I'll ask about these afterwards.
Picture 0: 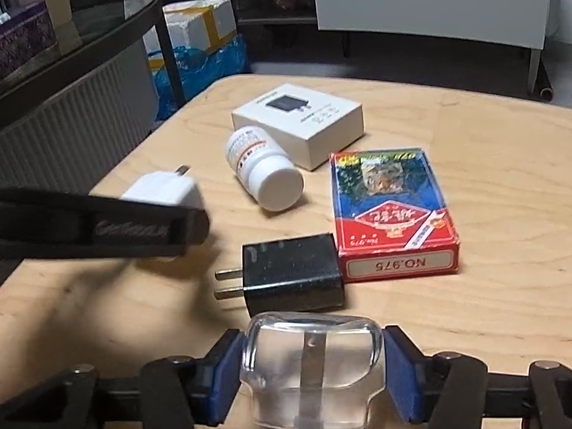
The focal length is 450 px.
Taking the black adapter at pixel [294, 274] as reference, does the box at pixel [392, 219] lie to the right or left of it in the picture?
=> right
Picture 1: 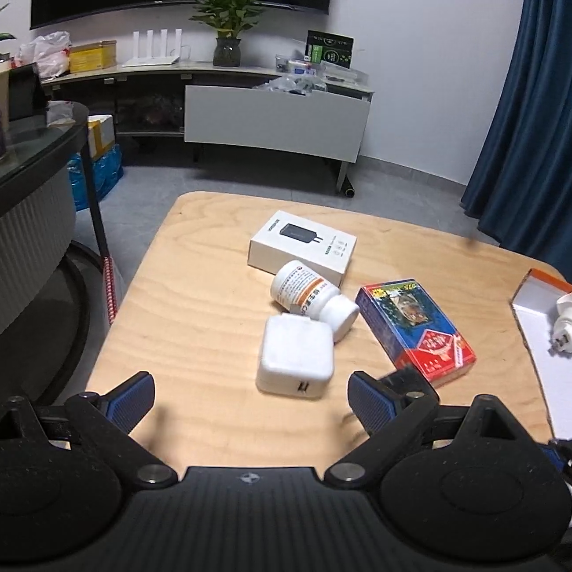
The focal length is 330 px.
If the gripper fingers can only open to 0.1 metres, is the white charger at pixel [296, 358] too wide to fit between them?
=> no
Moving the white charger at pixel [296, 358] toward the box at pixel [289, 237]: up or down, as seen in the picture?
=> up
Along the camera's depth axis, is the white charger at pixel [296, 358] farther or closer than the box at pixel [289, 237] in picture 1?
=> closer
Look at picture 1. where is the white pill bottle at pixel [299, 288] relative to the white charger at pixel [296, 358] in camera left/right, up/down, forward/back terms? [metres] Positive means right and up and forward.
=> (+0.006, +0.038, +0.038)
